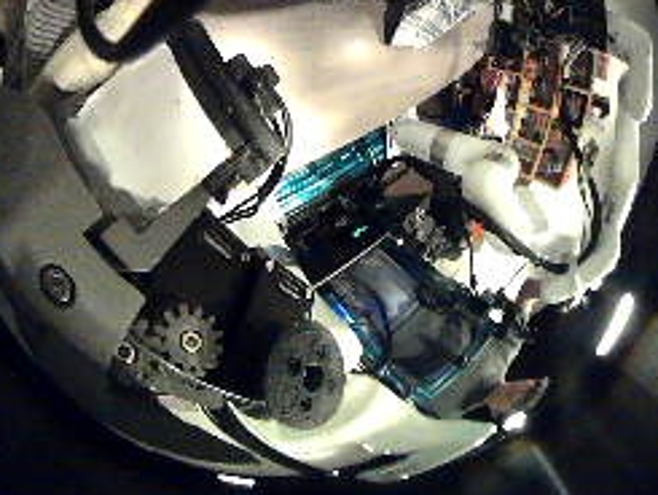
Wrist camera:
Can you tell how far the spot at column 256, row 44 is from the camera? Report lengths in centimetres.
12.9 centimetres or so.

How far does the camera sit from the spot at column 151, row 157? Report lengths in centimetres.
16.9 centimetres, roughly.

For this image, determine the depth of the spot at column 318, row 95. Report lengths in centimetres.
21.5 centimetres from the camera.

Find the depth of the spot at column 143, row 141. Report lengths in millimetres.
It's about 151 millimetres away.

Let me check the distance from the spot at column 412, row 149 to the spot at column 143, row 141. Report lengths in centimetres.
That's roughly 53.3 centimetres.

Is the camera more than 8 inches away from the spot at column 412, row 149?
yes

